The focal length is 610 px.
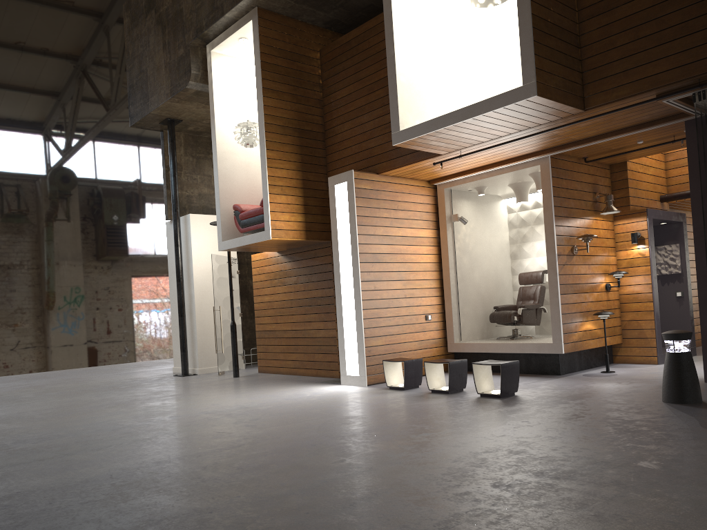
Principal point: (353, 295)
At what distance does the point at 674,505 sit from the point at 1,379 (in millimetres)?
14831

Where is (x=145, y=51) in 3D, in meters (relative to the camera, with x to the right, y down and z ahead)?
(-3.98, -4.67, 11.70)

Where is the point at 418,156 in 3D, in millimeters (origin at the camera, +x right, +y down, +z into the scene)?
(886, -1904, 8397)

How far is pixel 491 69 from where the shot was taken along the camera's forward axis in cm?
838

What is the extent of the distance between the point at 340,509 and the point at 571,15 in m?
5.72

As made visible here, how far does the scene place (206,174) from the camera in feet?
43.6

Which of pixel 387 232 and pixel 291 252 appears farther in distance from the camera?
pixel 291 252

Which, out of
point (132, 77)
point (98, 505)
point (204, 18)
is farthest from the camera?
point (132, 77)

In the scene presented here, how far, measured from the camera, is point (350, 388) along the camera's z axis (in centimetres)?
857

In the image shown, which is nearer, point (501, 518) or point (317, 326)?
point (501, 518)

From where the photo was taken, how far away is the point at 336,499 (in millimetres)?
3559

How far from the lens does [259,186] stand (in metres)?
10.8

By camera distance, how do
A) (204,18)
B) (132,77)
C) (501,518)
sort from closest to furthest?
(501,518)
(204,18)
(132,77)

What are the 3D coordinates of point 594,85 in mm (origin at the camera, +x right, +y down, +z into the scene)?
(2546, -2227, 6470)

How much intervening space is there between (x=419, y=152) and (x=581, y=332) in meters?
3.40

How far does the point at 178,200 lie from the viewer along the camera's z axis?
480 inches

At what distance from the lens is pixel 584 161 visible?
8.78 meters

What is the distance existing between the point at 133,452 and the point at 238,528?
7.91 feet

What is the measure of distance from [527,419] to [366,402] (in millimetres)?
2133

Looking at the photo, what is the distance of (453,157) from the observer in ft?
26.3

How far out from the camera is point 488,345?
30.0ft

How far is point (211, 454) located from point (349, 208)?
471cm

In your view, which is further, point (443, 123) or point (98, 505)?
point (443, 123)
